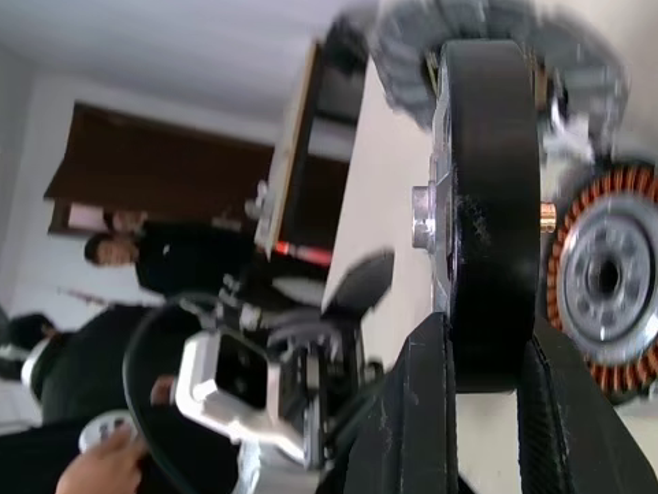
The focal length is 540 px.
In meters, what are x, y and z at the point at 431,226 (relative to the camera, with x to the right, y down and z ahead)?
(0.019, -0.004, 0.096)

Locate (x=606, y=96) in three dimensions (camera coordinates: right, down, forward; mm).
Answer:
(80, -43, 148)

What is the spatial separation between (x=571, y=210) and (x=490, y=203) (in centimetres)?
11.9

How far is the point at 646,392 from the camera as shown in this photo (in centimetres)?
15.1

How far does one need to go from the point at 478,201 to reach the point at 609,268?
112 millimetres

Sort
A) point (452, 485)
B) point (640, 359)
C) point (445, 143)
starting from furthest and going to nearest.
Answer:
point (640, 359) > point (445, 143) > point (452, 485)

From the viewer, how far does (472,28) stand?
0.433 feet

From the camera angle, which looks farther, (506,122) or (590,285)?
(590,285)

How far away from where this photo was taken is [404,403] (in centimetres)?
7.3

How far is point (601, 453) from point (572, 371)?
0.013 meters

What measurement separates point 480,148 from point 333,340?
220mm

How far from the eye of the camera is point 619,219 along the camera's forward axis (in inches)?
6.32

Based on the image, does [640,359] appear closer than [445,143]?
No

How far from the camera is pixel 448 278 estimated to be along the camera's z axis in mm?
83

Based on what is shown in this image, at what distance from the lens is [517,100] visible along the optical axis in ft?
0.266

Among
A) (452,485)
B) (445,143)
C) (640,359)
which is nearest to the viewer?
(452,485)

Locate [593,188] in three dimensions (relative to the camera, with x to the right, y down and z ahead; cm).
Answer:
(8.7, -1.9, 17.2)

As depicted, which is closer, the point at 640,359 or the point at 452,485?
the point at 452,485

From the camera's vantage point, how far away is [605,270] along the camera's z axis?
16.6cm

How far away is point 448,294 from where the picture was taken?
0.085 metres

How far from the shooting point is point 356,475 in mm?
69

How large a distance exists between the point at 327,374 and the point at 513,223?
214 mm

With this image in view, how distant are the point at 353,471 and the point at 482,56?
66mm
